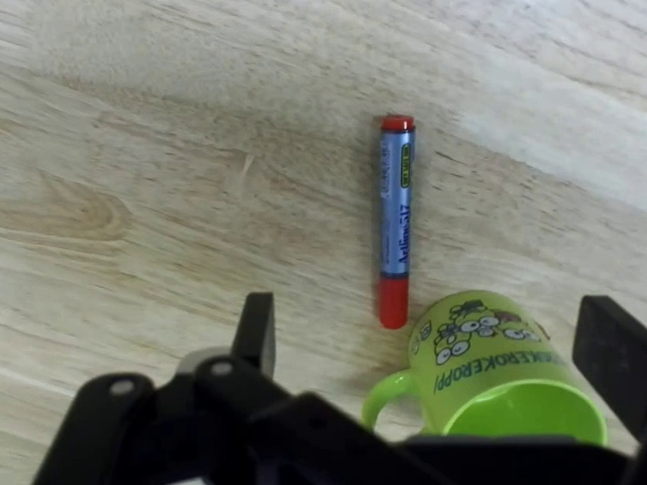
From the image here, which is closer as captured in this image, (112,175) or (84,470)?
(84,470)

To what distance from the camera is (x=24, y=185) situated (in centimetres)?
32.2

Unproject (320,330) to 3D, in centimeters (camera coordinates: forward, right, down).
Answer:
(36.3, -0.2, 5.7)

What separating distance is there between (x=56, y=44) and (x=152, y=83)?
5.2cm

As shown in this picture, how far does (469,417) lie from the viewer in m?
0.345

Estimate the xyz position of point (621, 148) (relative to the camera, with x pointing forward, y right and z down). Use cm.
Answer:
(32.5, 17.2, -5.4)

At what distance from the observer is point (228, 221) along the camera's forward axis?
0.334 metres

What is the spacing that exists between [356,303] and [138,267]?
136mm

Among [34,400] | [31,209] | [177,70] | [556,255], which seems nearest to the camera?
[177,70]

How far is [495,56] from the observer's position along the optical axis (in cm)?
30.5

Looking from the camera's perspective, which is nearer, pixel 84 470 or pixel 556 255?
pixel 84 470

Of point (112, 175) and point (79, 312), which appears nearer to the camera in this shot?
point (112, 175)

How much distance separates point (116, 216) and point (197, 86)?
9.1 centimetres

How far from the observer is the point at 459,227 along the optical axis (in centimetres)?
34.0

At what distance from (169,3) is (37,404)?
0.273 m

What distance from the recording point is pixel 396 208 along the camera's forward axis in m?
0.314

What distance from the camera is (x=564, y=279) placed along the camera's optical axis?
355mm

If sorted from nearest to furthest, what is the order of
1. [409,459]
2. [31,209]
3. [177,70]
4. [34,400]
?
[409,459] → [177,70] → [31,209] → [34,400]

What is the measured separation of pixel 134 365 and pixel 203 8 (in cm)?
22.4

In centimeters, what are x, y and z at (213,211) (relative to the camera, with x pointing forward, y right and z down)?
(33.1, -6.5, -1.8)

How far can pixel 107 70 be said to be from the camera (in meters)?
0.301

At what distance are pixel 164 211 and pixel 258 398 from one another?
24.5 cm

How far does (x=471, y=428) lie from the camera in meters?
0.342
